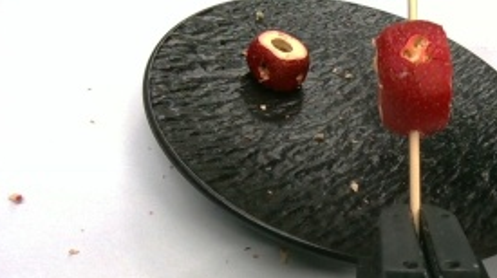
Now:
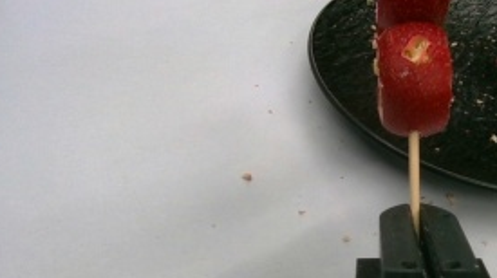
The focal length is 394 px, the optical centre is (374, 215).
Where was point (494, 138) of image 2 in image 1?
[355, 186]
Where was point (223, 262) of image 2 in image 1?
out of view
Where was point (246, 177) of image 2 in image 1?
[19, 200]
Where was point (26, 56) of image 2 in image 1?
out of view
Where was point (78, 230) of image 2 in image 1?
out of view
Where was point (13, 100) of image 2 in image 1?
out of view
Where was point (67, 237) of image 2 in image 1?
out of view
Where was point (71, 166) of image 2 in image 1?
out of view
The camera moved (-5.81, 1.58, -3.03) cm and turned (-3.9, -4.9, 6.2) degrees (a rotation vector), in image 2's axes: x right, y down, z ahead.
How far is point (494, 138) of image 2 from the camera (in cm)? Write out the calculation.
Match in image 1: (355, 186)
Lens distortion: small
With the camera's turn undone = (355, 186) rotated by (3.9, 4.9, -6.2) degrees = (384, 159)
Parallax in x = 384 - 494 = -110 px
Pixels from centre = 384 - 374 = 10 px
Depth = (focal length · move right - pixels from centre · move ahead) / parallax = (394 · (-5.81) - 10 · (-3.03)) / (-110) = (-2289.14 - (-30.3)) / (-110) = -2258.84 / (-110) = 20.5 cm
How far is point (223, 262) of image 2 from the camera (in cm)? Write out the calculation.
Match in image 1: out of view, so can't triangulate
Depth ≈ 15.7 cm
